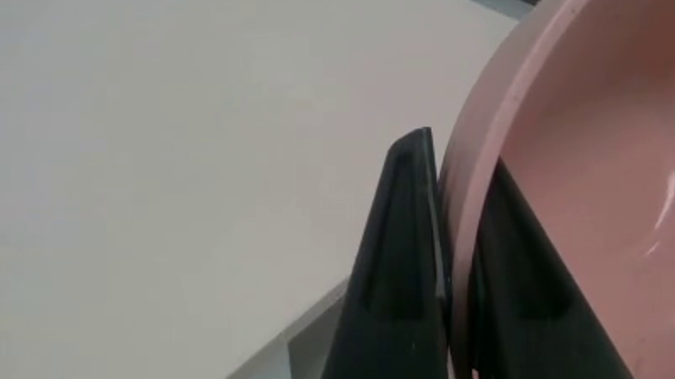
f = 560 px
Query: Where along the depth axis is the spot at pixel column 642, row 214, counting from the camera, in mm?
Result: ~146 millimeters
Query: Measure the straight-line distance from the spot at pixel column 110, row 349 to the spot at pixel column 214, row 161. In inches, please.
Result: ~6.4 inches
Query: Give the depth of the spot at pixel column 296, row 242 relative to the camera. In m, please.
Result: ~0.383 meters
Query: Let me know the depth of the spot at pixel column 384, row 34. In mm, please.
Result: ~600 millimeters
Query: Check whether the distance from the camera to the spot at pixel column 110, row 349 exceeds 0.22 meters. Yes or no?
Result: Yes
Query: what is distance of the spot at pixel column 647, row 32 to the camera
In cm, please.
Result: ~12.0 centimeters
